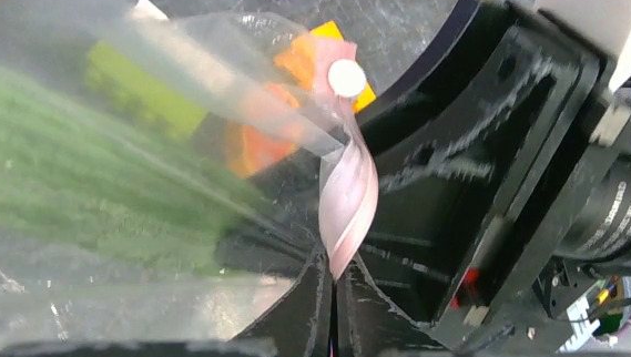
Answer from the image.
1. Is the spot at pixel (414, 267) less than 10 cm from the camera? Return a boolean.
false
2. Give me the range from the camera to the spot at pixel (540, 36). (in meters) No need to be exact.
0.12 m
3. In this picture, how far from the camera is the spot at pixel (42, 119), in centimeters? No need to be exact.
25 cm
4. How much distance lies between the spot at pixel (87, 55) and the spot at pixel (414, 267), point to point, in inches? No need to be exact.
8 in
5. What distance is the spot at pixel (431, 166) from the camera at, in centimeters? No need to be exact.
13 cm
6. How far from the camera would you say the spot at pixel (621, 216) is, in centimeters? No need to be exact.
15 cm
